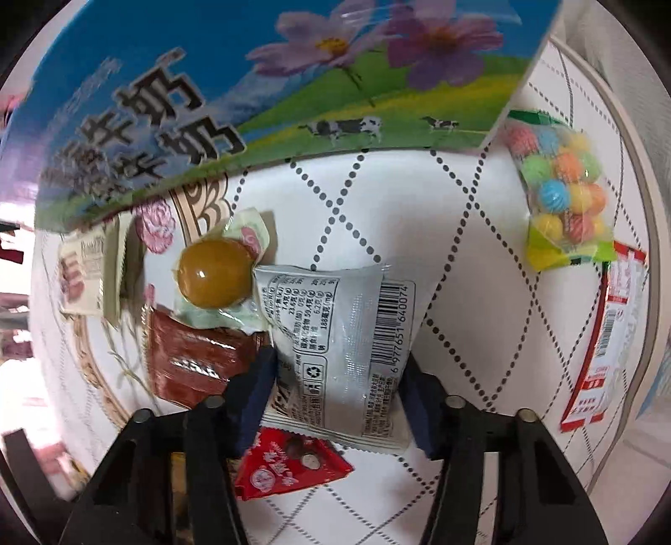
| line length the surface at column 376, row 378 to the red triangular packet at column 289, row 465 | 2.9 inches |
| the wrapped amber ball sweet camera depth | 4.3 inches |
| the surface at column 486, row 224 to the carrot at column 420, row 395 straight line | not in the image |
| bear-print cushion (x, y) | bear-print cushion not visible |
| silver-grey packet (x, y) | column 344, row 348 |
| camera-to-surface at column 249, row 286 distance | 4.7 inches |
